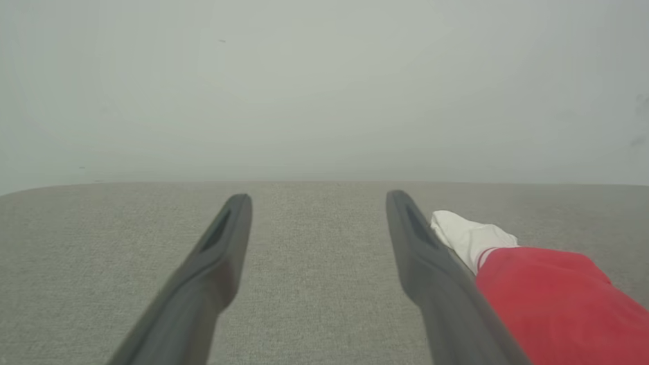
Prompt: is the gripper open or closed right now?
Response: it's open

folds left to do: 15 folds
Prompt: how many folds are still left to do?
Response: 15 folds

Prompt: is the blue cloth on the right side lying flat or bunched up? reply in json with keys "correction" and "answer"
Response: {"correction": "the cloth on the right is red and white, not blue", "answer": "it looks bunched up"}

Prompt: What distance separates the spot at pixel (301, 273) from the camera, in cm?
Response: 31.0

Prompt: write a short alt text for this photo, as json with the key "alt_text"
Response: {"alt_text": "two grey gripper fingers over a plain grey surface, with red and white fabric at the right and a pale wall behind"}

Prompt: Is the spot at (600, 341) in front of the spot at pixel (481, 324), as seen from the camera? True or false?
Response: False

